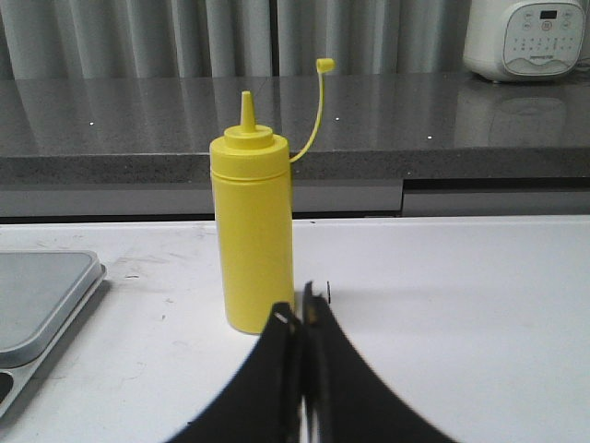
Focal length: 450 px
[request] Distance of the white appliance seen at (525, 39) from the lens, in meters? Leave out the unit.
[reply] 0.871
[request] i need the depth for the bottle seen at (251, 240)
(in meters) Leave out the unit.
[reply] 0.351
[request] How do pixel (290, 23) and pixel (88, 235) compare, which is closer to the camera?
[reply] pixel (88, 235)
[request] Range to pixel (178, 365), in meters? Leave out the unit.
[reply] 0.365
